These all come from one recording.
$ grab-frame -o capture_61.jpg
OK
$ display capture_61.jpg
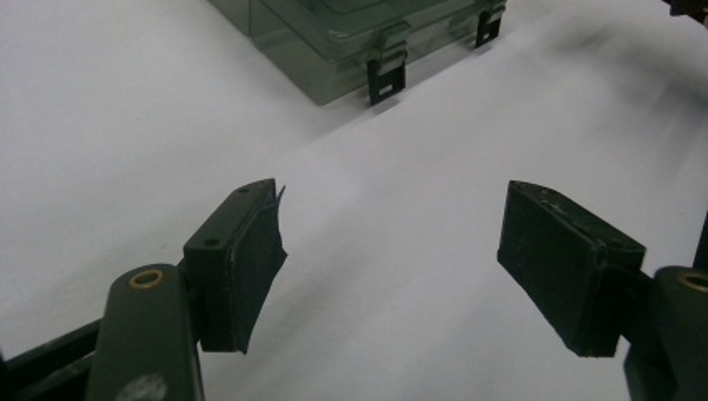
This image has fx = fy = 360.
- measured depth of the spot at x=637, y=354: 6.5 centimeters
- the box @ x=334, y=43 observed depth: 16.4 centimeters
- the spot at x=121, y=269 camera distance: 13.2 centimeters
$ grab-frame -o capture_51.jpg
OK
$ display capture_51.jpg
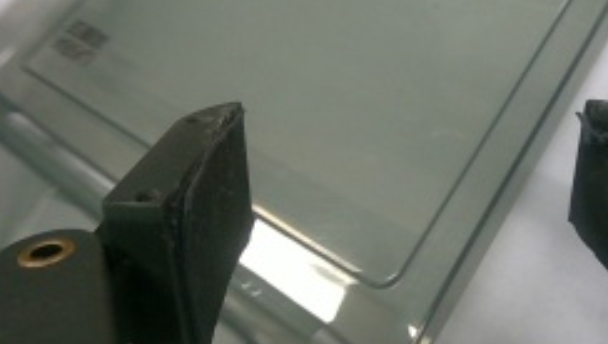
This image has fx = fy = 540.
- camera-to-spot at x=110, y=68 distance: 22.7 centimeters
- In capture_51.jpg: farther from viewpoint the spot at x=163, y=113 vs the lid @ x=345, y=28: the spot at x=163, y=113
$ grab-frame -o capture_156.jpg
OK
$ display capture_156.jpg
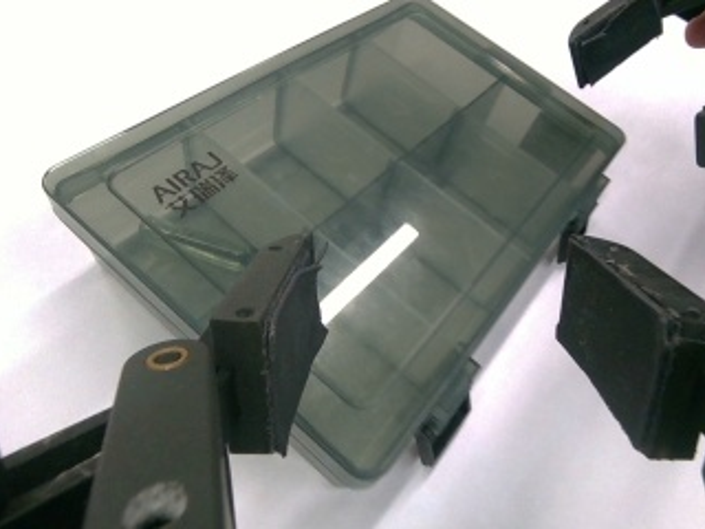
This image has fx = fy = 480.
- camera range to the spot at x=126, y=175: 16.2 centimeters
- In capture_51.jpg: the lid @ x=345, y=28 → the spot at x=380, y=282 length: 8.4 centimeters
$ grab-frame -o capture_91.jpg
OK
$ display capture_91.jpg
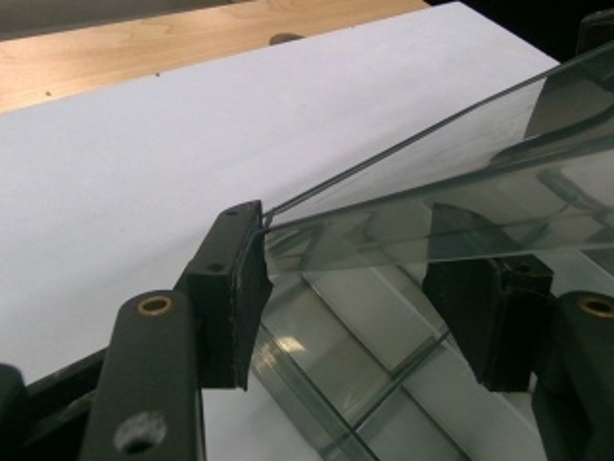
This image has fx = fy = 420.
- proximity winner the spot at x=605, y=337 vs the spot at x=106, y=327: the spot at x=605, y=337
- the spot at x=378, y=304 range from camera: 16.5 centimeters
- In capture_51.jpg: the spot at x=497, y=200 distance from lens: 13.3 centimeters
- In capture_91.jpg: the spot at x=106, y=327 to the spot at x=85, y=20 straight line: 157.0 centimeters
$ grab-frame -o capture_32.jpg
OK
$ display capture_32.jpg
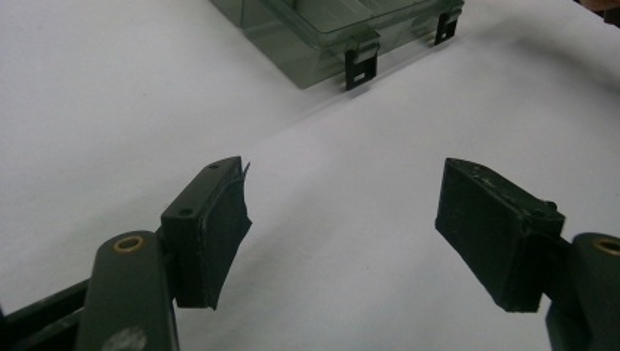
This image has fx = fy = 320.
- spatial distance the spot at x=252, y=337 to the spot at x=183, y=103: 12.2 centimeters
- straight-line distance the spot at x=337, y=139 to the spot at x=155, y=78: 10.7 centimeters
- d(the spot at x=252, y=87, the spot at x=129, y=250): 14.5 centimeters
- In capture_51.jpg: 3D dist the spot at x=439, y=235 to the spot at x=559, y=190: 3.2 centimeters
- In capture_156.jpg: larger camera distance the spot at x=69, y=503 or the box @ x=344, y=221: the box @ x=344, y=221
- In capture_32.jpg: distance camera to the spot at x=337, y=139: 18.6 centimeters
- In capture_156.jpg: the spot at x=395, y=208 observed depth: 17.5 centimeters
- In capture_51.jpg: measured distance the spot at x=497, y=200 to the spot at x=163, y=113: 12.5 centimeters
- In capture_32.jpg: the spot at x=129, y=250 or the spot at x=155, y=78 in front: the spot at x=129, y=250
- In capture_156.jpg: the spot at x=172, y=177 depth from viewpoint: 16.4 centimeters
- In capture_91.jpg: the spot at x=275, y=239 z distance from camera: 10.9 centimeters
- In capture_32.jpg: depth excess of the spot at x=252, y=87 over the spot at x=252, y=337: 6.9 centimeters
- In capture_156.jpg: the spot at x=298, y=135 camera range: 18.8 centimeters
